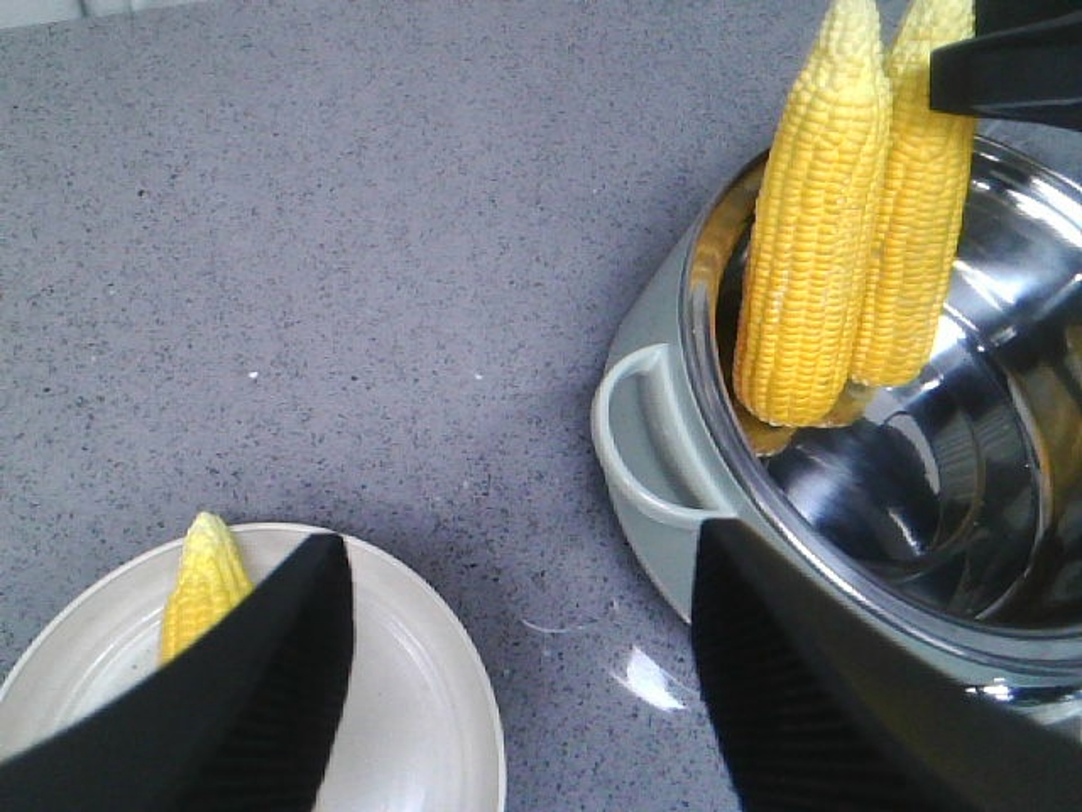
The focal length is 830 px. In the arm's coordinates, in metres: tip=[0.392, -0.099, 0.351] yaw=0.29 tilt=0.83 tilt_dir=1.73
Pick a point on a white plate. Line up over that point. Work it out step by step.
White plate: at (418, 745)
Spot straight below the gripper: (414, 708)
Gap right in the image ≈ 0.003 m
Gap up in the image ≈ -0.014 m
Image right, in the arm's axes = (cos(yaw), sin(yaw)) = (cos(0.29), sin(0.29)) = (0.958, 0.286)
Image up, in the arm's axes = (-sin(yaw), cos(yaw)) = (-0.286, 0.958)
Move = gap right × image right + gap up × image up = 0.003 × (0.958, 0.286) + (-0.014) × (-0.286, 0.958) = (0.007, -0.013) m
New position = tip + move = (0.392, -0.099) + (0.007, -0.013) = (0.399, -0.112) m
Length of the move = √(0.007² + (-0.013)²) = 0.015 m
Lined up before moving (within 0.02 m)? 0.015 < 0.02, so yes
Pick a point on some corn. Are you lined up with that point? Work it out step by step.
Corn: at (829, 153)
Spot straight below the gripper: (414, 708)
Gap right in the image ≈ 0.130 m
Gap up in the image ≈ 0.178 m
Image right, in the arm's axes = (cos(yaw), sin(yaw)) = (cos(0.29), sin(0.29)) = (0.958, 0.286)
Image up, in the arm's axes = (-sin(yaw), cos(yaw)) = (-0.286, 0.958)
Move = gap right × image right + gap up × image up = 0.130 × (0.958, 0.286) + 0.178 × (-0.286, 0.958) = (0.074, 0.208) m
New position = tip + move = (0.392, -0.099) + (0.074, 0.208) = (0.466, 0.109) m
Length of the move = √(0.074² + 0.208²) = 0.221 m
Lined up (within 0.02 m)? 0.221 ≥ 0.02, so no
